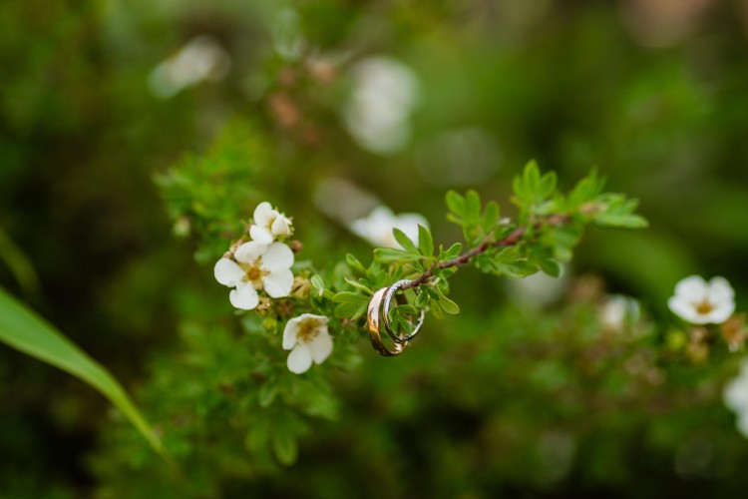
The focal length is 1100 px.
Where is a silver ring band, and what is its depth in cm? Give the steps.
Pixel: (387, 314)
Opposite edges: (391, 285), (405, 342)
Size in the image = sqrt((405 - 391)**2 + (342 - 285)**2) = 59 px
Actual size ~ 1.8 cm
Distance from the camera = focal length * actual size / size in the image = 1100 * 1.8 / 59 = 33.6 cm
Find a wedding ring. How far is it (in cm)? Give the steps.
Pixel: (375, 326)
Opposite edges: (372, 296), (388, 356)
Size in the image = sqrt((388 - 372)**2 + (356 - 296)**2) = 62 px
Actual size ~ 1.9 cm
Distance from the camera = focal length * actual size / size in the image = 1100 * 1.9 / 62 = 33.7 cm
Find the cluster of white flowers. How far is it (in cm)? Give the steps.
Pixel: (275, 283)
Opposite edges: (255, 210), (311, 363)
Size in the image = sqrt((311 - 255)**2 + (363 - 210)**2) = 163 px
Actual size ~ 5.4 cm
Distance from the camera = focal length * actual size / size in the image = 1100 * 5.4 / 163 = 36.4 cm
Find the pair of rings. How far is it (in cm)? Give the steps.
Pixel: (384, 313)
Opposite edges: (385, 287), (392, 356)
Size in the image = sqrt((392 - 385)**2 + (356 - 287)**2) = 69 px
Actual size ~ 2.2 cm
Distance from the camera = focal length * actual size / size in the image = 1100 * 2.2 / 69 = 35.1 cm
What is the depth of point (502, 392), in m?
0.553
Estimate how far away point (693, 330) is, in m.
0.440
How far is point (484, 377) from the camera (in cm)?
54.2
